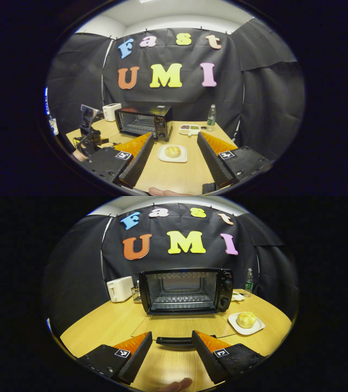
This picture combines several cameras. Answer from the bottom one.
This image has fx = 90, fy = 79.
[request] Not the pixel distance, the real one: how far is the white toaster @ 120,288 from point 151,259 in cm? Reply in plain English.
[reply] They're about 37.8 cm apart.
[request] how far apart point 174,252 and the black electric oven @ 187,289
Use cm. Reply in plain English.
[reply] 39.7 cm
[request] From this vantage point, how far off is point 147,342 in cm? Reply in plain English.
[reply] Point 147,342 sits about 11.2 cm away.
[request] Judge whether the black electric oven @ 187,289 lies more than 85 cm away from the camera. Yes or no?
[reply] No
[request] Camera-to-point 174,252 range in cm? Reply in plain English.
[reply] Somewhere near 61.7 cm.
[request] Point 117,313 from point 124,309, distance in cm? Reply in plain English.
[reply] Straight line: 4.5 cm.
